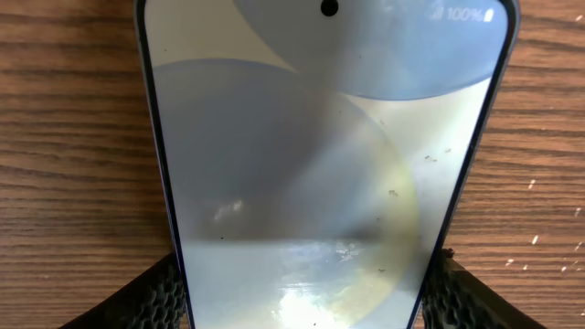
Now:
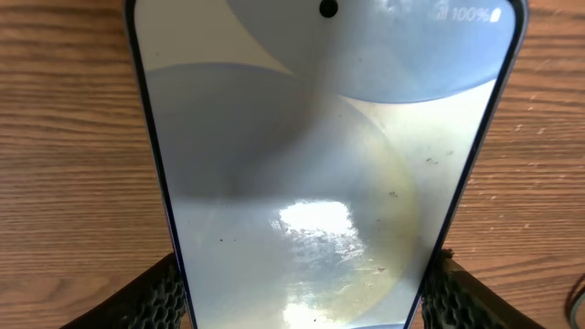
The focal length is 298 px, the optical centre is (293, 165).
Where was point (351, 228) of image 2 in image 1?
moved
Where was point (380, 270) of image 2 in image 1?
moved
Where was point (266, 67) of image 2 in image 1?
moved
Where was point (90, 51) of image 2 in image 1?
[24, 56]
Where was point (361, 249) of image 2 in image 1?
moved
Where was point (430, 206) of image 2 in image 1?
moved
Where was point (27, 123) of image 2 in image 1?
out of view
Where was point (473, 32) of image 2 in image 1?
moved
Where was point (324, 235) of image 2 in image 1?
moved
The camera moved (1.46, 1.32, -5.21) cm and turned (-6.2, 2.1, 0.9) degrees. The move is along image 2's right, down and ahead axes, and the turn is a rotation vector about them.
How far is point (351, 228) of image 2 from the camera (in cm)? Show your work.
In image 1: it moved, so can't triangulate
Estimated depth ≈ 8.0 cm
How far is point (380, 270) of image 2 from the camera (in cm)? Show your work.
In image 1: it moved, so can't triangulate
Estimated depth ≈ 8.7 cm
